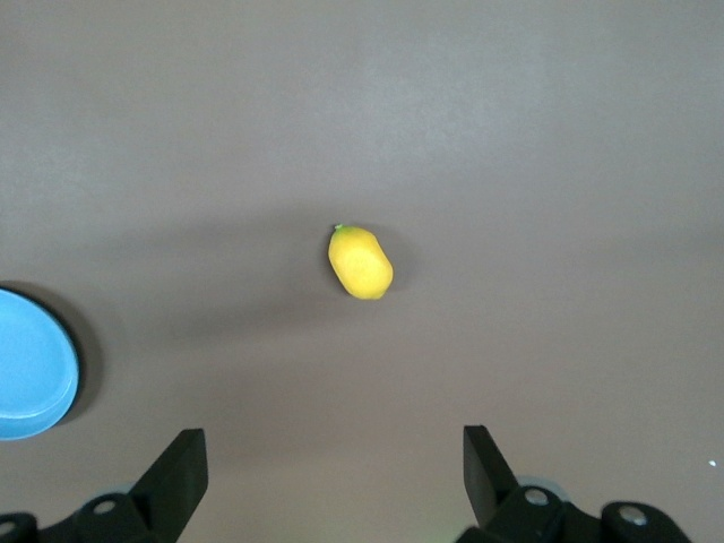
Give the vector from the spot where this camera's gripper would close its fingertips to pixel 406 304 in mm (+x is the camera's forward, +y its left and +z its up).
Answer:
(370, -62, 21)

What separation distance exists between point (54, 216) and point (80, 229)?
0.031 meters

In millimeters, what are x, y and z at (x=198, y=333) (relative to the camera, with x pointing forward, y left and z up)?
(537, 204, -74)

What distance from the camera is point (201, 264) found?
51.7 cm

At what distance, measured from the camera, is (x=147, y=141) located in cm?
48.3

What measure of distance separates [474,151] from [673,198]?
0.803 ft

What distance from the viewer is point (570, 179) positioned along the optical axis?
0.501 meters

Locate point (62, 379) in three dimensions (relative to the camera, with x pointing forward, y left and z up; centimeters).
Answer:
(53.5, 37.2, -13.1)

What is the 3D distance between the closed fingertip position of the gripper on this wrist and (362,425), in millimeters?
432

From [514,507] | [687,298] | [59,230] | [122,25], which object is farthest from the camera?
[687,298]

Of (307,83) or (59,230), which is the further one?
(59,230)

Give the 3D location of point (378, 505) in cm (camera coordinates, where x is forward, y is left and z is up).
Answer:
(60.2, -1.9, -32.1)

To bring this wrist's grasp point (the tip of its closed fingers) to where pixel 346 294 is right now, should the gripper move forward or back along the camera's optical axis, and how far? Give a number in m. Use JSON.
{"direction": "forward", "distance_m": 0.366}

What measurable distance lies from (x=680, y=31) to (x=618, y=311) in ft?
1.042

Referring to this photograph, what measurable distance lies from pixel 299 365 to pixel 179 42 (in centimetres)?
38.9

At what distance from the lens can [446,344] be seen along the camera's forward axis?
54.8cm

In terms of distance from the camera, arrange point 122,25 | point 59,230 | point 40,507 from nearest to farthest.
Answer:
point 122,25, point 59,230, point 40,507

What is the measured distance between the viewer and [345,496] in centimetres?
59.8

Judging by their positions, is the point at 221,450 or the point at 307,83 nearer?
the point at 307,83

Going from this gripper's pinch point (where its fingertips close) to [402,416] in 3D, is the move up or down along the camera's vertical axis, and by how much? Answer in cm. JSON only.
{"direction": "down", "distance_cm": 12.8}

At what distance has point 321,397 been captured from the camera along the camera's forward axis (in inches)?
22.10

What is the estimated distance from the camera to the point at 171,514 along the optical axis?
12.2 cm

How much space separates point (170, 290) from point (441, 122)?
37.2 centimetres

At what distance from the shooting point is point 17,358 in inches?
20.90

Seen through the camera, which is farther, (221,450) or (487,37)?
(221,450)

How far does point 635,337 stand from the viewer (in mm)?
550

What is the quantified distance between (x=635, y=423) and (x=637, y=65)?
0.446 m
